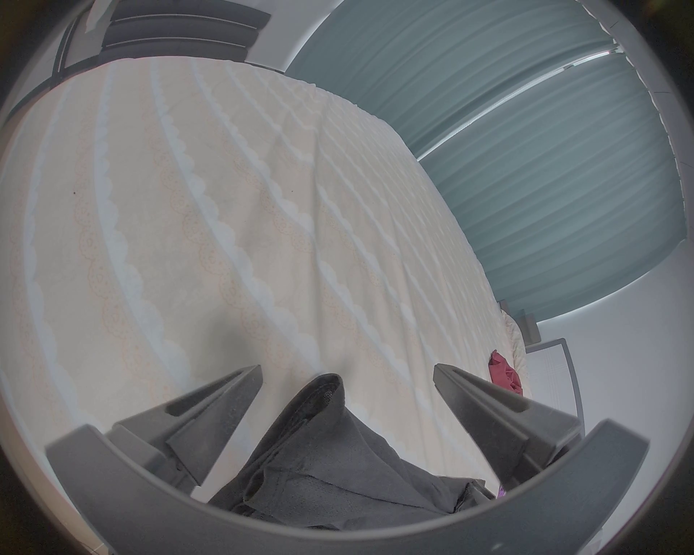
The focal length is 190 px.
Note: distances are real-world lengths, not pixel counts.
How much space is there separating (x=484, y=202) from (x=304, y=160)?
1.45m

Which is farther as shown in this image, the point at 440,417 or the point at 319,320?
the point at 440,417

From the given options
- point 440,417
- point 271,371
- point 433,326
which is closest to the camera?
point 271,371

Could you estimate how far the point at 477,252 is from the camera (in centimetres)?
133.6

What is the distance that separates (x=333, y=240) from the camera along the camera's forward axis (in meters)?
0.22

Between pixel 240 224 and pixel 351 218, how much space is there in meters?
0.15

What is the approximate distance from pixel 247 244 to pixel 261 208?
44 mm

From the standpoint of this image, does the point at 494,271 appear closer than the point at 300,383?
No

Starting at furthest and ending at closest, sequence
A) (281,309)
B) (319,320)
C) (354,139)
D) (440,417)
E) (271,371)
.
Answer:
(354,139), (440,417), (319,320), (281,309), (271,371)

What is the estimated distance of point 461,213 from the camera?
125.1 cm

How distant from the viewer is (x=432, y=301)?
0.34 meters

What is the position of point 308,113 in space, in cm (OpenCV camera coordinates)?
(-7.8, -34.6, 31.5)

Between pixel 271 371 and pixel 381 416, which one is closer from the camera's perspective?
pixel 271 371

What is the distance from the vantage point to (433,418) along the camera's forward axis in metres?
0.22

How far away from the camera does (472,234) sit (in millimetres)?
1284

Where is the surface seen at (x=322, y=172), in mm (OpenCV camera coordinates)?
(-34, -157, 258)

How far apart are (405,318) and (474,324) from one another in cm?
40.6

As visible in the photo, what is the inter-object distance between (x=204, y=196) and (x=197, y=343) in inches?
4.76

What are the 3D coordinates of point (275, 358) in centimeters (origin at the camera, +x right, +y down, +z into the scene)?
(-5.2, 6.0, 12.7)

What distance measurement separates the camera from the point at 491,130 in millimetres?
848

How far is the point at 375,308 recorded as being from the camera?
22.2cm

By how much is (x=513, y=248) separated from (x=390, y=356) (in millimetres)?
1613

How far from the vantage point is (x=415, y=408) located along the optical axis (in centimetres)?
20.4
